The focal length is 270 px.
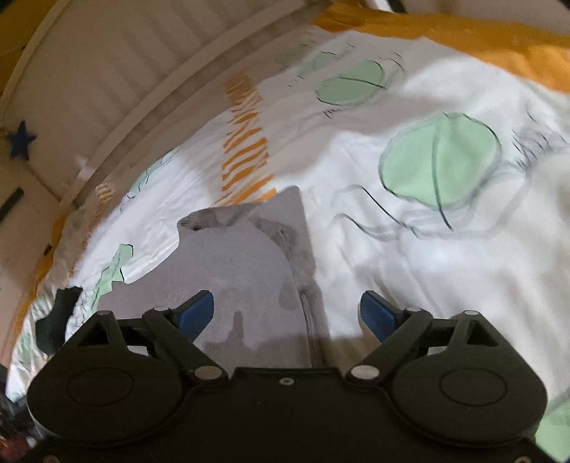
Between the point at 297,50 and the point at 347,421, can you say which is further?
the point at 297,50

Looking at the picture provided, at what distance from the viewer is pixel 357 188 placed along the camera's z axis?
22.1 centimetres

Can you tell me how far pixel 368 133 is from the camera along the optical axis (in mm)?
268

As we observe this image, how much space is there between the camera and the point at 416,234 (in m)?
0.15

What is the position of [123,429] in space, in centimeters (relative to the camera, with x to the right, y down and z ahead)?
(-3.0, 3.6, 3.2)

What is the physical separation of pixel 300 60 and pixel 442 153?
2.094 ft

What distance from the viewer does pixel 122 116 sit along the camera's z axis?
38.19 inches

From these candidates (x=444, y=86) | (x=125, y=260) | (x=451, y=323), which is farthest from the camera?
(x=125, y=260)

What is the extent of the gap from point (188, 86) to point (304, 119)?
0.85 meters

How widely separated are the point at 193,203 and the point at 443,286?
411 mm

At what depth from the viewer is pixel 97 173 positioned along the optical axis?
3.608ft

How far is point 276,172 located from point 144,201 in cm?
47.3

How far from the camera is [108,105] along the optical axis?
918 millimetres

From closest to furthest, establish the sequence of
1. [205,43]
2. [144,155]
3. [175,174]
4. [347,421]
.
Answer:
[347,421], [175,174], [205,43], [144,155]

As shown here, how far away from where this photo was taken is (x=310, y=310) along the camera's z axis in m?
0.17

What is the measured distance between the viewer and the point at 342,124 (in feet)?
1.01

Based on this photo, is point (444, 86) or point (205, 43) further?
point (205, 43)

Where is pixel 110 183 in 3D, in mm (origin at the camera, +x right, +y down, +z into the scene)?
(-864, -247, 1067)

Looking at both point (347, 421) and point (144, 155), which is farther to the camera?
point (144, 155)

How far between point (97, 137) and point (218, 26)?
2.570 feet

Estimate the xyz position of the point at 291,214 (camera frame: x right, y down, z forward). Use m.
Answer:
(0.004, -0.018, 0.245)

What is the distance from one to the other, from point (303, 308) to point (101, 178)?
4.649 feet

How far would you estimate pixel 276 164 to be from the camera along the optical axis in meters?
0.34
